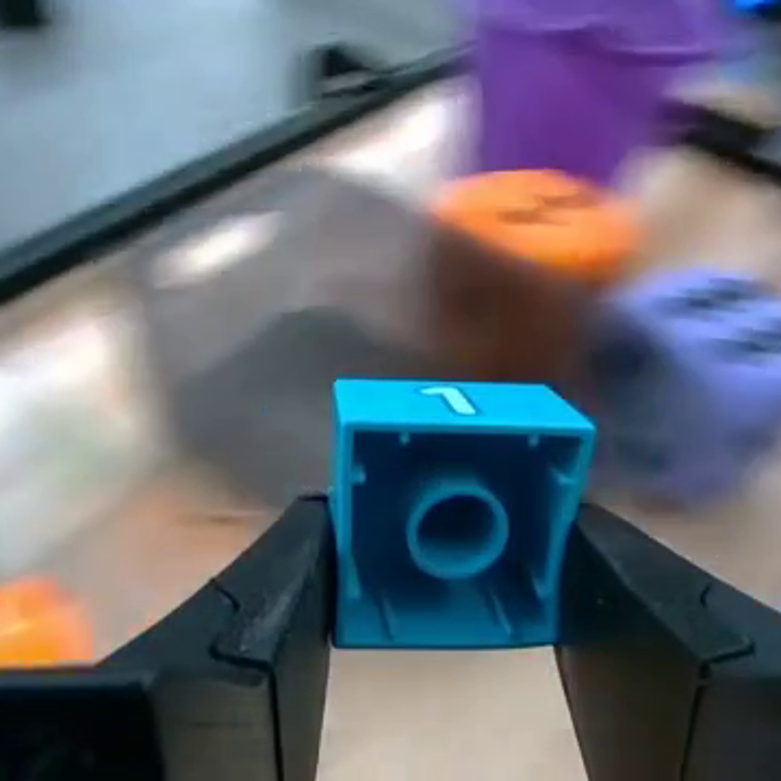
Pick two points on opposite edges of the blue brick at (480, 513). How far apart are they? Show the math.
Actual size ~ 3.2 cm
Endpoints: (328, 513), (578, 513)
Size in the image = 578 - 328 = 250 px
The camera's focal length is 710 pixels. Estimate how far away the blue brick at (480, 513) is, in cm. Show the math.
Distance from the camera = focal length * actual size / size in the image = 710 * 3.2 / 250 = 9.1 cm
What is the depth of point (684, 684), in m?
0.062
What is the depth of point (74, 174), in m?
2.272
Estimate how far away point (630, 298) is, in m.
0.292
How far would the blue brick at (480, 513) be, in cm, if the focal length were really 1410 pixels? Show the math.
Distance from the camera = focal length * actual size / size in the image = 1410 * 3.2 / 250 = 18.0 cm
